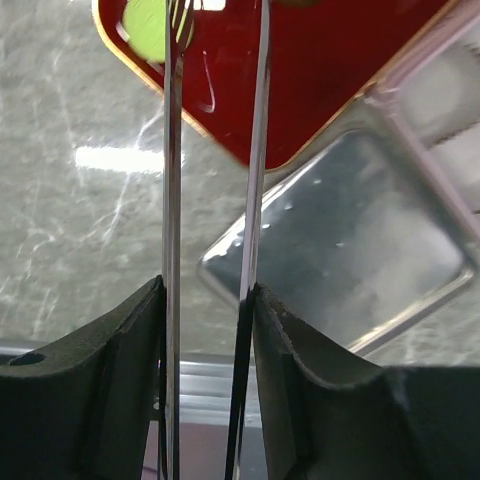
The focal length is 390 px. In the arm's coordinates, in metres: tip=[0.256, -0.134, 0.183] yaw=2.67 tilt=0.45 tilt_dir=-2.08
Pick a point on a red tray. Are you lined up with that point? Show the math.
Red tray: pixel (331, 47)
Where the gripper would land: (215, 172)
Error right in the picture ~ 0.079 m
Error up in the picture ~ 0.089 m
Picture right, in the arm's axes = (cos(yaw), sin(yaw)) = (cos(2.67), sin(2.67)) = (-0.891, 0.454)
Picture up, in the arm's axes = (-sin(yaw), cos(yaw)) = (-0.454, -0.891)
Move = error right * picture right + error up * picture up = 0.079 * (-0.891, 0.454) + 0.089 * (-0.454, -0.891) = (-0.111, -0.043) m
Goal = tip + move = (0.256, -0.134) + (-0.111, -0.043) = (0.145, -0.177) m
Distance to move = sqrt((-0.111)**2 + (-0.043)**2) = 0.119 m
Lined up (within 0.02 m)? 0.119 >= 0.02, so no
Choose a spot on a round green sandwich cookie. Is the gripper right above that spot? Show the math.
Round green sandwich cookie: pixel (144, 15)
Where the gripper would land: (215, 172)
Error right in the picture ~ -0.045 m
Error up in the picture ~ 0.107 m
Picture right, in the arm's axes = (cos(yaw), sin(yaw)) = (cos(2.67), sin(2.67)) = (-0.891, 0.454)
Picture up, in the arm's axes = (-sin(yaw), cos(yaw)) = (-0.454, -0.891)
Move = error right * picture right + error up * picture up = -0.045 * (-0.891, 0.454) + 0.107 * (-0.454, -0.891) = (-0.008, -0.116) m
Goal = tip + move = (0.256, -0.134) + (-0.008, -0.116) = (0.248, -0.250) m
Distance to move = sqrt((-0.008)**2 + (-0.116)**2) = 0.116 m
Lined up (within 0.02 m)? 0.116 >= 0.02, so no
